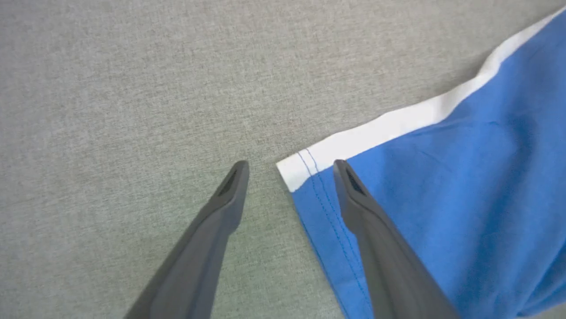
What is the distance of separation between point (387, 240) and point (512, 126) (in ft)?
0.429

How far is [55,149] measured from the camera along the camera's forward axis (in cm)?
12.1

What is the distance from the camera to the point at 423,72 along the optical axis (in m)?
0.135

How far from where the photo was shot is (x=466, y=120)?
12.2cm

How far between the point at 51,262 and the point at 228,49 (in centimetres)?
16.5

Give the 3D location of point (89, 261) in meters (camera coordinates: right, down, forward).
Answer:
(-0.112, 0.064, 0.119)

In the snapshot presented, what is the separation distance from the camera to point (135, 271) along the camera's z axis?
0.120 metres

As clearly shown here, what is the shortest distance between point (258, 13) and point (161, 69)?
6.8 centimetres

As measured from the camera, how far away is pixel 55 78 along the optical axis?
0.123 metres

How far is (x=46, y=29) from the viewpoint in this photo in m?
0.125

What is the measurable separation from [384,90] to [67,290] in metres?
0.225

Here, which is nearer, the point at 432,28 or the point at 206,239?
the point at 206,239

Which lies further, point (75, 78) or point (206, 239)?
point (75, 78)

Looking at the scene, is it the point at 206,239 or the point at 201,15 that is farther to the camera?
the point at 201,15

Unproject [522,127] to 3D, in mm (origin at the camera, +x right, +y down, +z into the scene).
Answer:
(145, -14, 123)

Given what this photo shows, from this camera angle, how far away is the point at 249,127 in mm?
126

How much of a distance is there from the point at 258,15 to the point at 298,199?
0.374 ft

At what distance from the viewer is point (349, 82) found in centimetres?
13.1

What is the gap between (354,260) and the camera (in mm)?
123

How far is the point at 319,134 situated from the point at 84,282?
0.164 metres

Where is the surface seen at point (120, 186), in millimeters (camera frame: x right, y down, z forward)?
(-93, 20, 121)
